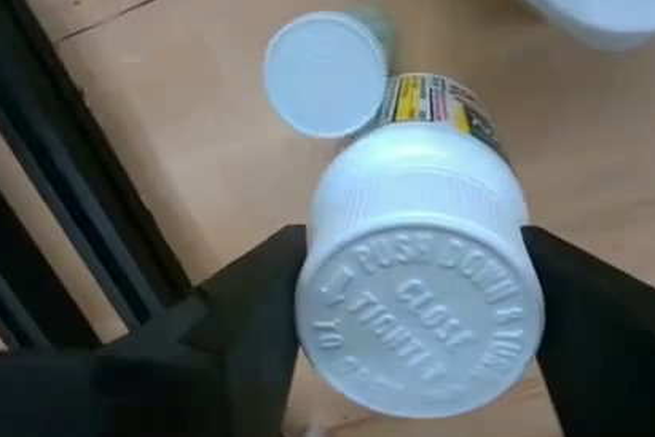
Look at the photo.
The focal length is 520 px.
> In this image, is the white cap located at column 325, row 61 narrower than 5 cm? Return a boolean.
true
